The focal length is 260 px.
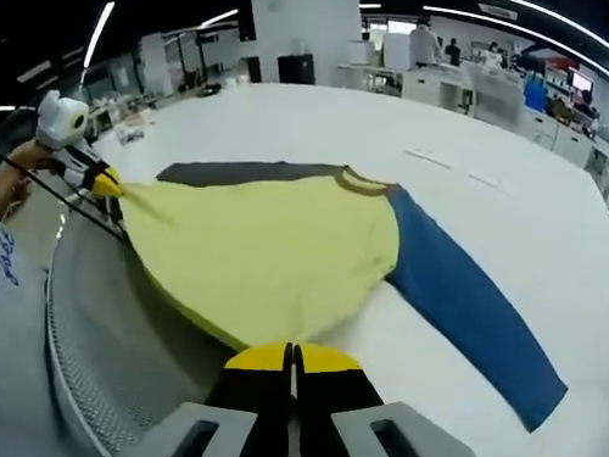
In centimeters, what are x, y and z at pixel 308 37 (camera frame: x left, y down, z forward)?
(-7.1, -219.1, 236.2)

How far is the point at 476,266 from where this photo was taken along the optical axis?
1.018 ft

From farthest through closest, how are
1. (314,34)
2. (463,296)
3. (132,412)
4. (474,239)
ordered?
(314,34), (474,239), (463,296), (132,412)

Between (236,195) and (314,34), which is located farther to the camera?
(314,34)

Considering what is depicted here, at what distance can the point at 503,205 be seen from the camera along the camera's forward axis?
1.354ft

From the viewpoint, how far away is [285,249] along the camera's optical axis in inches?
13.51

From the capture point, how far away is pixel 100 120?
11.411 ft

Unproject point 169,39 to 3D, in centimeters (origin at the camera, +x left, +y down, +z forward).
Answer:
(321.0, -462.5, 437.0)

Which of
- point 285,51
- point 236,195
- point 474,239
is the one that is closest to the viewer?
point 474,239

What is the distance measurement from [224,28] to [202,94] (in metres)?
5.208

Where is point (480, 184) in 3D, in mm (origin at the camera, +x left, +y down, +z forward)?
(-392, -98, 472)

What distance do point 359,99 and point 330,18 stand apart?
2382 mm

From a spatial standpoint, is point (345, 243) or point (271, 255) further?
point (345, 243)

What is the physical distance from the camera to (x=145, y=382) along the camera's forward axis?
0.215 m

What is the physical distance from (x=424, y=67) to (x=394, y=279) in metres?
3.047

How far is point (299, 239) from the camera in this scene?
36.3 centimetres

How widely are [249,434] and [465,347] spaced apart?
27.8cm

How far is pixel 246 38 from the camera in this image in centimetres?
285.4

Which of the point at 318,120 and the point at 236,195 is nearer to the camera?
the point at 236,195

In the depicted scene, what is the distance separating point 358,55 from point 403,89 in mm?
631

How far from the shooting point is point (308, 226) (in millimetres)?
388

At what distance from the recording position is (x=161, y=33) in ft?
13.589

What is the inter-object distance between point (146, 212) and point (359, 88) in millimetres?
3373
